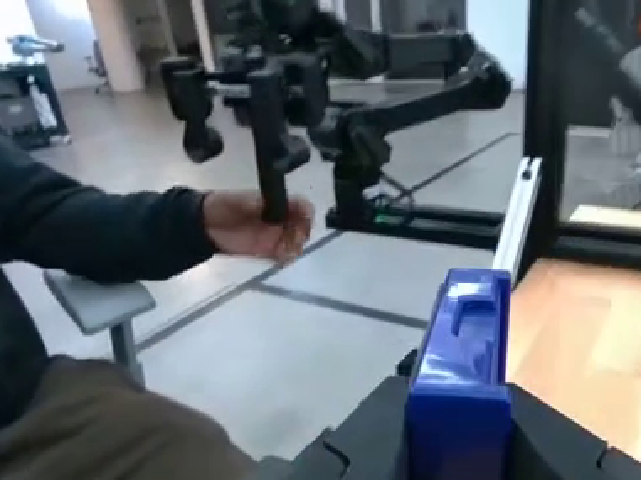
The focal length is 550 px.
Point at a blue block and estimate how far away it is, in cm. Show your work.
Pixel: (460, 423)
Opposite edges: (406, 418), (510, 418)
Size in the image = 510 - 406 = 104 px
Physical size ≈ 1.6 cm
Depth = focal length · physical size / size in the image = 550 · 1.6 / 104 = 8.5 cm
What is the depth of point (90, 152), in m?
4.581
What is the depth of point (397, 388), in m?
0.098
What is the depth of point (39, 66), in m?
4.790
